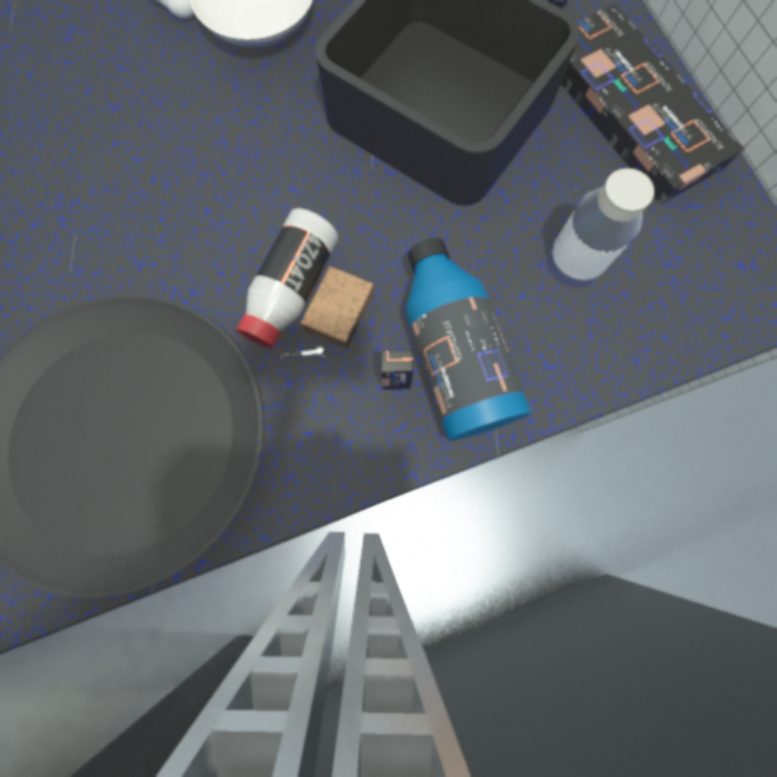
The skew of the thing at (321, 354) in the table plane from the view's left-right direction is 7 deg.
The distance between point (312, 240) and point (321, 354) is 86 mm.
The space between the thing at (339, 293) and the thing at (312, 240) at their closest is 4 mm.
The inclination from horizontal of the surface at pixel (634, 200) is 1 deg.
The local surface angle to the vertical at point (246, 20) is 90 deg.
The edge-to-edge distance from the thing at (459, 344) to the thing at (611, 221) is 69 mm.
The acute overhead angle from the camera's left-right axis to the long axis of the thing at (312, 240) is 66 deg.
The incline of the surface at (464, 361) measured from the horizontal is 16 deg.
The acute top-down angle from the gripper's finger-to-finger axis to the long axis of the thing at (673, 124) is 58 deg.
